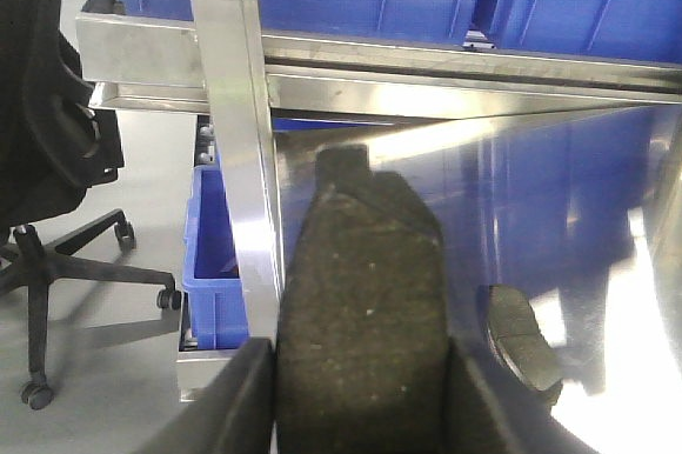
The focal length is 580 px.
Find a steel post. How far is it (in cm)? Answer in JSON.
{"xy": [241, 149], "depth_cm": 66.4}
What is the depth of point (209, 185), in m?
1.12
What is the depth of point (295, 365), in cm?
10.6
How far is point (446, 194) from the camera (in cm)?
57.3
